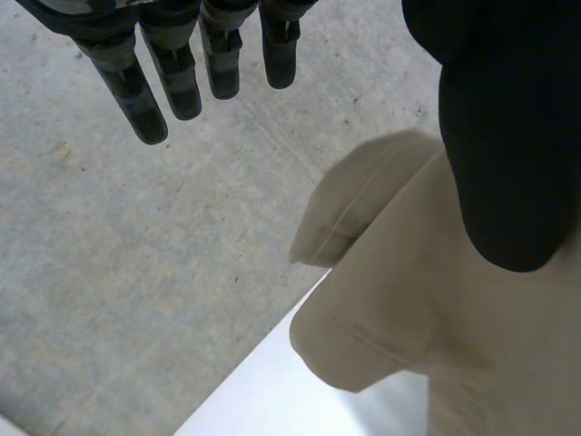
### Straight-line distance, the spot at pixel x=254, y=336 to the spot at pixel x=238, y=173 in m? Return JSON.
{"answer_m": 0.261}

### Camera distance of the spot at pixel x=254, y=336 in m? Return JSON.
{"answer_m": 0.574}

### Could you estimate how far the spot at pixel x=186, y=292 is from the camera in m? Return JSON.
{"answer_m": 0.548}

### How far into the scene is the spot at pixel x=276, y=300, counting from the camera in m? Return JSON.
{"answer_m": 0.578}

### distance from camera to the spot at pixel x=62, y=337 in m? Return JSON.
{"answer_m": 0.515}

